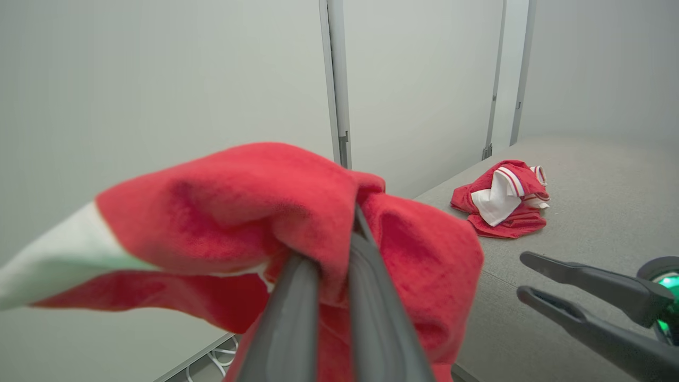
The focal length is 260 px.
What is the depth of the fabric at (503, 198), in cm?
47.1
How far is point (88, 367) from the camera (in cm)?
46.9
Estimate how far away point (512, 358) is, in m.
0.392
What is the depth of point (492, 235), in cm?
46.6
